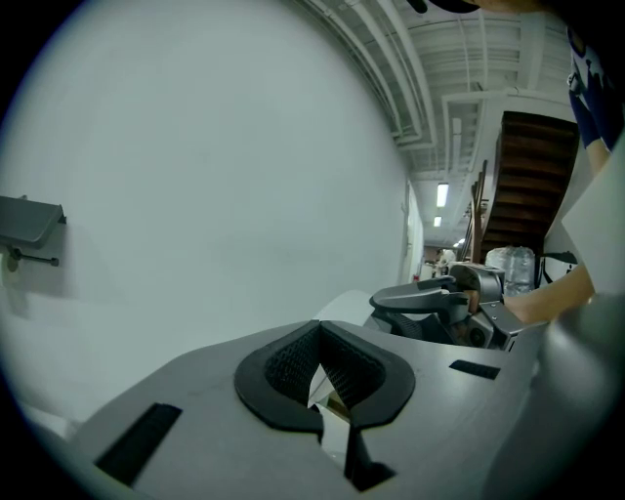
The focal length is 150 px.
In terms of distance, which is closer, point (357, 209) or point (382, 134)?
point (357, 209)

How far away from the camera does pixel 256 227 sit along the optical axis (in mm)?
398

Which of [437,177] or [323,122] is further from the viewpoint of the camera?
[437,177]

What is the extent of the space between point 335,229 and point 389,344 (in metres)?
0.634

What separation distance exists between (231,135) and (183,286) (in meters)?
0.397

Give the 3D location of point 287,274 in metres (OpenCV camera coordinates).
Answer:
(-0.097, 0.090, 0.500)

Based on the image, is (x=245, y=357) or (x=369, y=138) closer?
(x=245, y=357)

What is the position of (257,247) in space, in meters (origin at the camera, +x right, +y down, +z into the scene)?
(-0.168, -0.004, 0.408)

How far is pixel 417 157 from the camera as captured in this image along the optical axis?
1.854 m

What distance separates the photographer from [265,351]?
6.4 centimetres

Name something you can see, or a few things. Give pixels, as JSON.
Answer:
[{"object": "lid", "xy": [343, 304]}]

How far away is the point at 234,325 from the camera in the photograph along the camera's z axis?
0.364 meters

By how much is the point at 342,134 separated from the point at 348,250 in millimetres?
636

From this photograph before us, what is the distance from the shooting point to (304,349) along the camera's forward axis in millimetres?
84

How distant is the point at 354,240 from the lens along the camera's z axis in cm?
84.0

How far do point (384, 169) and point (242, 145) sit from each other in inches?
49.85

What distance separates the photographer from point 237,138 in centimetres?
31.3

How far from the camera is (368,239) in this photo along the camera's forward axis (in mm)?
997
